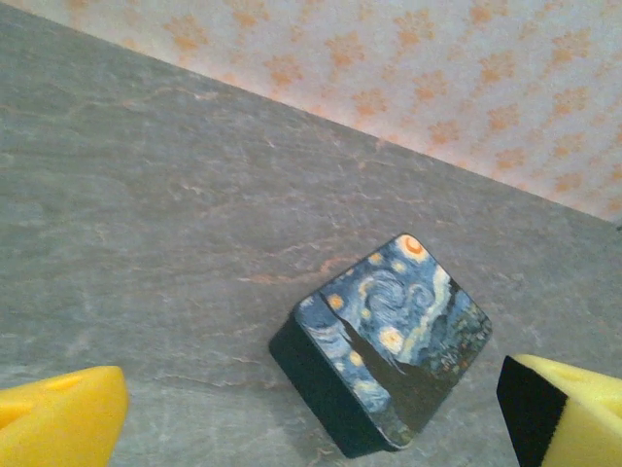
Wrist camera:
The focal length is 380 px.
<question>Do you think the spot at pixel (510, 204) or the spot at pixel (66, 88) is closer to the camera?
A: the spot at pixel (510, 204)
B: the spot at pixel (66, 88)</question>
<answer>B</answer>
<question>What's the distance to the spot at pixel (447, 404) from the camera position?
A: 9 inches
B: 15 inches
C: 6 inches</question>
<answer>B</answer>
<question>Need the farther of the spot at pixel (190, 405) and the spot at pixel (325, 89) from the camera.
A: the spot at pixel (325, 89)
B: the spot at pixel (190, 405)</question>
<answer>A</answer>
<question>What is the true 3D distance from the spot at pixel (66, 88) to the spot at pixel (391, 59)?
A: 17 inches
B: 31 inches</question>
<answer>A</answer>
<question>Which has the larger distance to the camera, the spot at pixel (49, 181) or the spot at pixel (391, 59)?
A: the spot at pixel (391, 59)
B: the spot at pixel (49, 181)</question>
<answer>A</answer>
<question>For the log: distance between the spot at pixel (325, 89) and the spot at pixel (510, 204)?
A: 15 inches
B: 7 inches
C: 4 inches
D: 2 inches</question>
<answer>A</answer>
